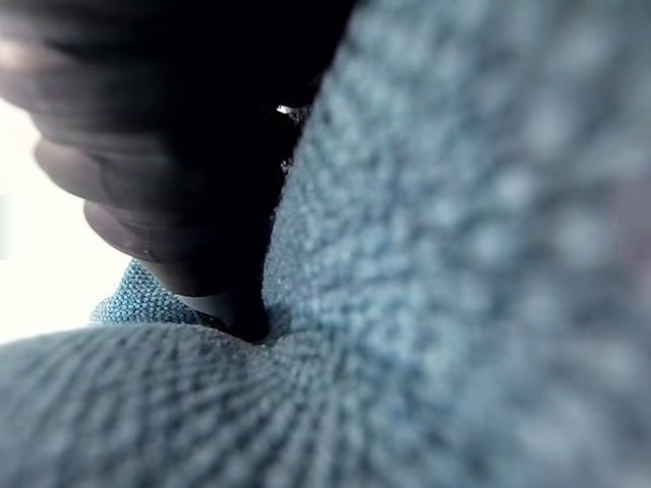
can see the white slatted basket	false
point 581,452 depth estimate (cm)	2.4
pixel of the blue weave	458,255
point 588,417 range from camera (cm)	2.5
